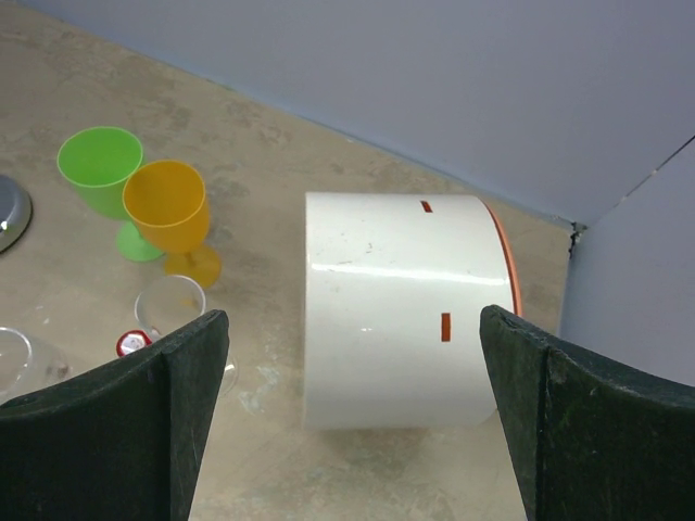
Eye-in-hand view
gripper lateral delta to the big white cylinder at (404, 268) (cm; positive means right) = 4.0
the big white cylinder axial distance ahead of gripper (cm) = 12.8
